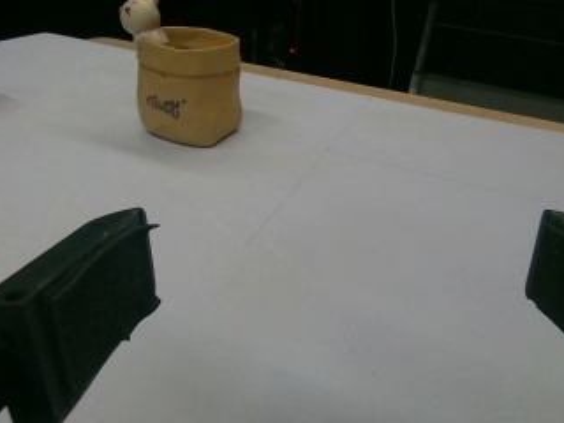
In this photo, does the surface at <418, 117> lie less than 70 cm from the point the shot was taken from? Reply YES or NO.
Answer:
YES
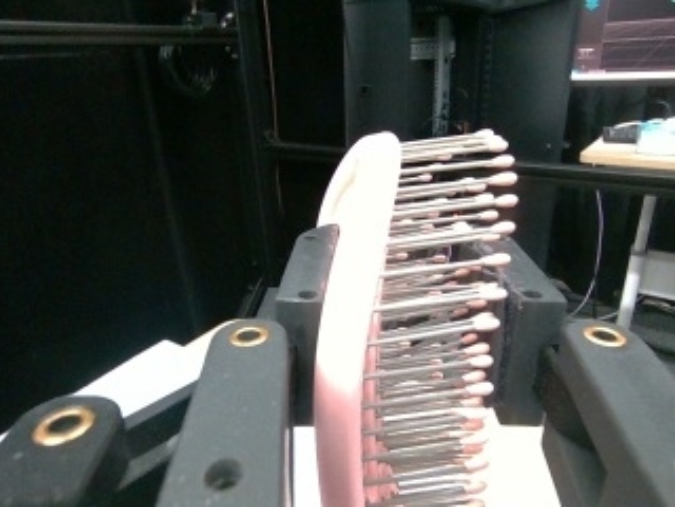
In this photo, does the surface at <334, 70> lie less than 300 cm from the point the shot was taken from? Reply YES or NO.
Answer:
YES
